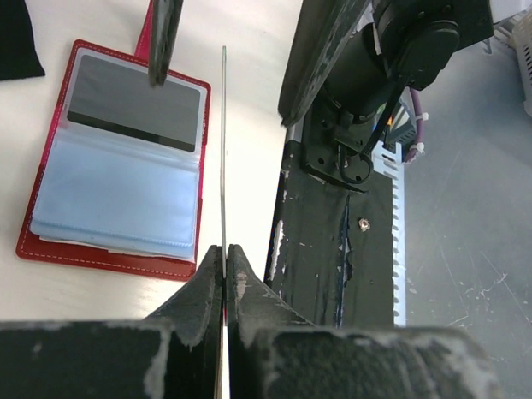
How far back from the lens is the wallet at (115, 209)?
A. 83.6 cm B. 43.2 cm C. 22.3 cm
C.
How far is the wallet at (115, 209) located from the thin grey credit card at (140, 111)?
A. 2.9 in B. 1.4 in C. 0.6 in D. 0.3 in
A.
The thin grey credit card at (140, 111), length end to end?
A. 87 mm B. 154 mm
A.
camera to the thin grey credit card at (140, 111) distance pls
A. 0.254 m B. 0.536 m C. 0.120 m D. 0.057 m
A.
